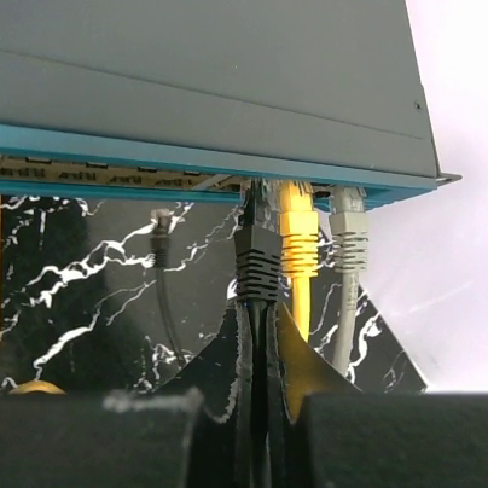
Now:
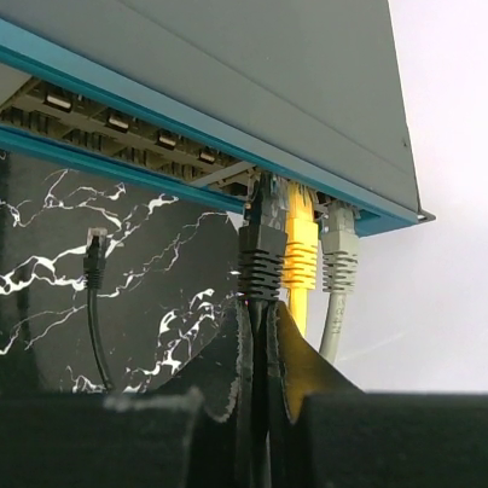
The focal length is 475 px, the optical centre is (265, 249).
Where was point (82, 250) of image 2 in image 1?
[147, 230]
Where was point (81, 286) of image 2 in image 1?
[150, 264]
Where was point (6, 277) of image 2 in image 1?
[83, 262]
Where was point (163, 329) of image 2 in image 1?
[230, 295]
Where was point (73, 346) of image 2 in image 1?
[149, 318]
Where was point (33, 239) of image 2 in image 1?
[101, 225]
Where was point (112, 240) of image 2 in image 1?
[174, 217]
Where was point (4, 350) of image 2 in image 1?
[89, 327]
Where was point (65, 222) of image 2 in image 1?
[128, 206]
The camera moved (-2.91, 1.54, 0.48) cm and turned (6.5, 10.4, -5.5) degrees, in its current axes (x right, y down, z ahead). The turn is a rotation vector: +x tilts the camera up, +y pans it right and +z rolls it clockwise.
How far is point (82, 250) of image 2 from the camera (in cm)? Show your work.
Same point in image 1: (147, 230)
Lens distortion: small
Without the rotation = (147, 230) rotated by (-6.5, -10.4, 5.5) degrees = (50, 268)
Shift in x = 50 - 82 = -32 px
Pixels from centre = 50 - 265 = -215 px
Depth = (focal length · move right - pixels from centre · move ahead) / shift = (475 · (-2.91) - (-215) · 0.48) / (-32) = (-1382.25 - (-103.2)) / (-32) = -1279.05 / (-32) = 40.0 cm
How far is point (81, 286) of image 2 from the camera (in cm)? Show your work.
Same point in image 1: (150, 264)
Lens distortion: small
Without the rotation = (150, 264) rotated by (-6.5, -10.4, 5.5) degrees = (48, 305)
Shift in x = 48 - 81 = -33 px
Pixels from centre = 48 - 265 = -217 px
Depth = (focal length · move right - pixels from centre · move ahead) / shift = (475 · (-2.91) - (-217) · 0.48) / (-33) = (-1382.25 - (-104.16)) / (-33) = -1278.09 / (-33) = 38.7 cm
